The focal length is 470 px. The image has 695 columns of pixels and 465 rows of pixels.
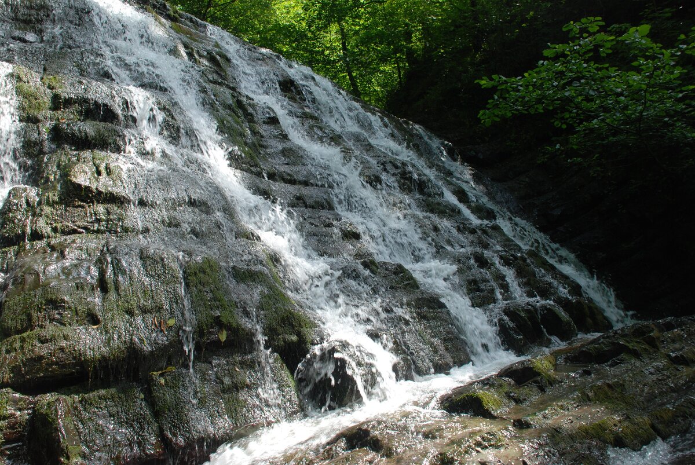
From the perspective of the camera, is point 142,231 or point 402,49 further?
point 402,49

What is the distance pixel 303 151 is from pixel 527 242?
17.1ft

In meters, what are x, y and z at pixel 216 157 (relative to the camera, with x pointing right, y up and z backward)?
(-2.01, 1.15, -7.17)

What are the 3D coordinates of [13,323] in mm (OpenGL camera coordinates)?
(-2544, -693, -3559)

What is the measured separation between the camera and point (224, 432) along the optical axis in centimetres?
376

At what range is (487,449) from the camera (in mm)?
2773

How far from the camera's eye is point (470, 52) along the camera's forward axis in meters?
14.9

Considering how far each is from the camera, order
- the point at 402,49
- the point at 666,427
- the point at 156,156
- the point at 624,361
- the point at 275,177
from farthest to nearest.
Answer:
the point at 402,49 → the point at 275,177 → the point at 156,156 → the point at 624,361 → the point at 666,427

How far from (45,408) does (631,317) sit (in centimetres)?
929

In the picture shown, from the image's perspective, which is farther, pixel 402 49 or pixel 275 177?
pixel 402 49

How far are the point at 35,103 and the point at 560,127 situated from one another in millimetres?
11388

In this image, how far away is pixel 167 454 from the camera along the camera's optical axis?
349 centimetres

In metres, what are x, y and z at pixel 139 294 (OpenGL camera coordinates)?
(-1.84, -0.55, -4.13)

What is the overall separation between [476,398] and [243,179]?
15.8 feet

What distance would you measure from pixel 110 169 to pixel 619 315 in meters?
8.77

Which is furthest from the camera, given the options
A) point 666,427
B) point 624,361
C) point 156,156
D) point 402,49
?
point 402,49

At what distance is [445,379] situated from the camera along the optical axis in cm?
495

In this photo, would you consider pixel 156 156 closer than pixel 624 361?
No

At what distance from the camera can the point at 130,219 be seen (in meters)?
4.98

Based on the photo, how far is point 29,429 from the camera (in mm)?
3213

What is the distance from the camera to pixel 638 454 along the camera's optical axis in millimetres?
2842

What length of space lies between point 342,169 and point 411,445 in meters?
6.45

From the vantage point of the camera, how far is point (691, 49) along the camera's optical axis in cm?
602
